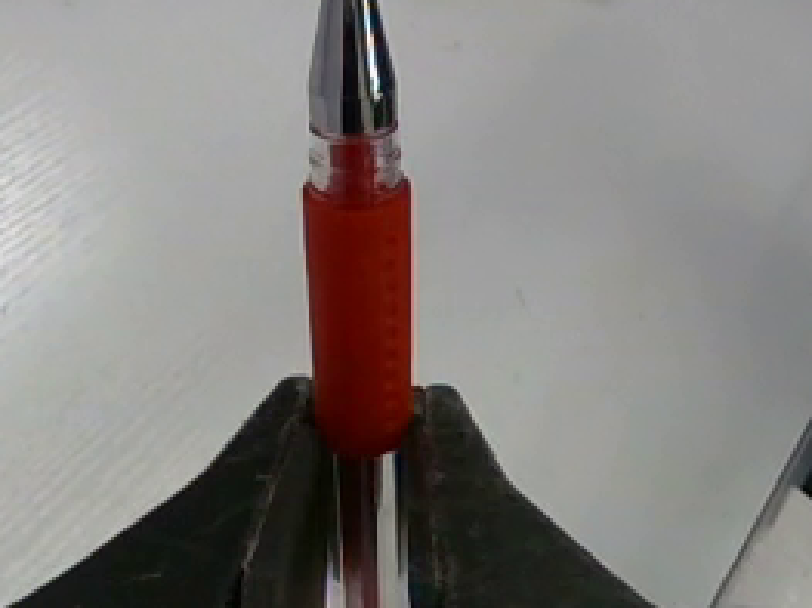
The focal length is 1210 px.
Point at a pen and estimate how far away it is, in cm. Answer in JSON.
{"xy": [356, 192], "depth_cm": 11.3}
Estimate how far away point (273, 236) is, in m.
0.46
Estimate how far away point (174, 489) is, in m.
0.40
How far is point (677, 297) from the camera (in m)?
0.56
